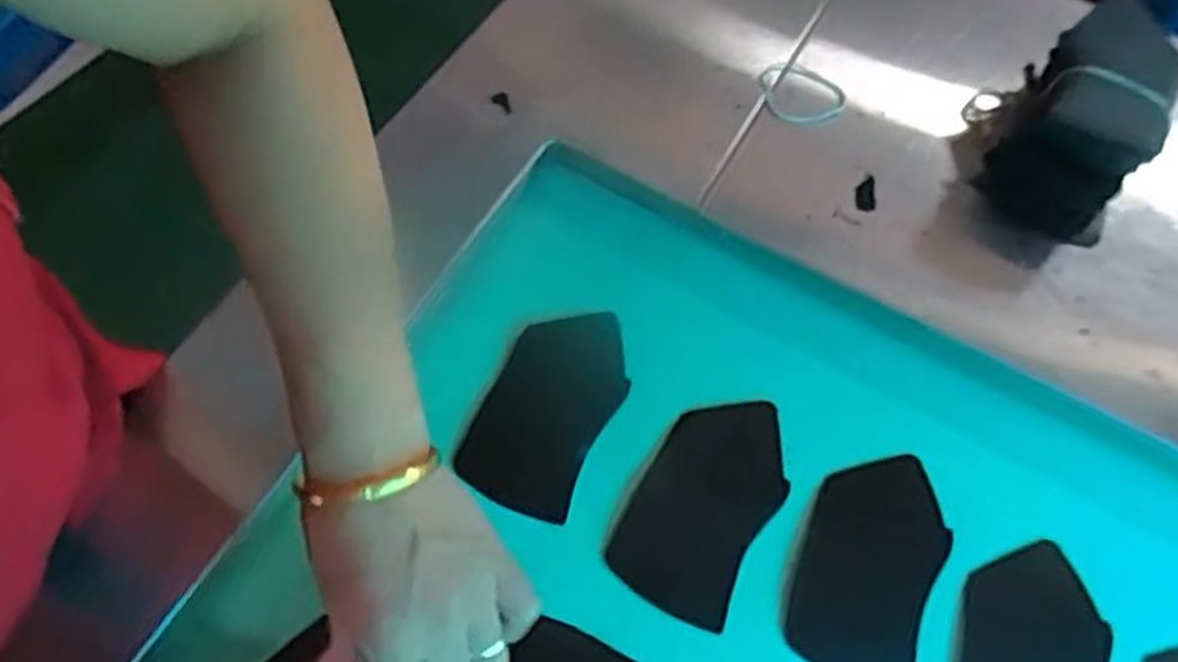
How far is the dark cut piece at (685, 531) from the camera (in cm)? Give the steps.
Edge pixels: (764, 401), (663, 612)
Actual size ≈ 13.1 cm
Size in pixels = √((764 - 663)² + (612 - 401)²) = 234 px
Focal length ≈ 940 px
Distance from the camera = focal length · actual size / size in pixels = 940 · 13.1 / 234 = 52.6 cm
